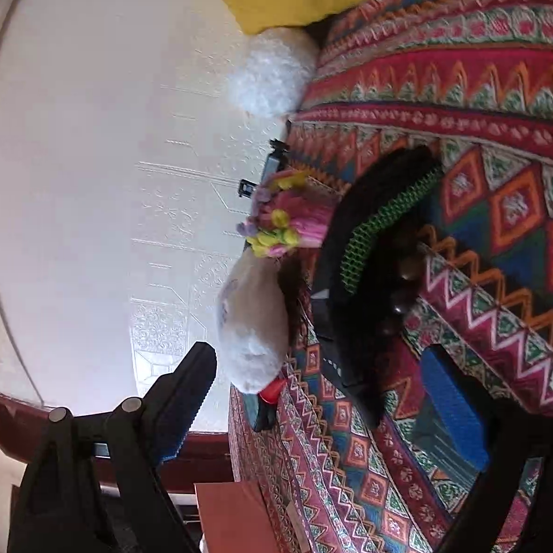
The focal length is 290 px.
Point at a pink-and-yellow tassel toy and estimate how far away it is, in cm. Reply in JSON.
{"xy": [293, 208], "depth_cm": 24.6}
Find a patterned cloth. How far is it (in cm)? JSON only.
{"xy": [488, 90], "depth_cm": 12.4}
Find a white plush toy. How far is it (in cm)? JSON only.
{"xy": [267, 85], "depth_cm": 41.2}
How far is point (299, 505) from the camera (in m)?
0.259
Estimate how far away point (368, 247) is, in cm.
16.0
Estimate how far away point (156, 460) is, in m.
0.055
